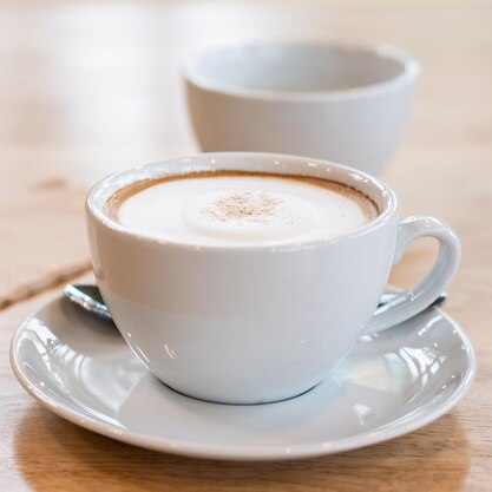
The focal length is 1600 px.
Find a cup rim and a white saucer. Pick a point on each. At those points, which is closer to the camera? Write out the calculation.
Cup rim: pixel (243, 157), depth ≈ 57.2 cm
White saucer: pixel (244, 432), depth ≈ 49.9 cm
Depths: 49.9 < 57.2
Closer to the camera: white saucer
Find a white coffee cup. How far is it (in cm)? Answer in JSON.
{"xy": [256, 287], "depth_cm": 48.8}
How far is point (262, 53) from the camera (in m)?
0.761
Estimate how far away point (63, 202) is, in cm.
73.3
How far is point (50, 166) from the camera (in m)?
0.800
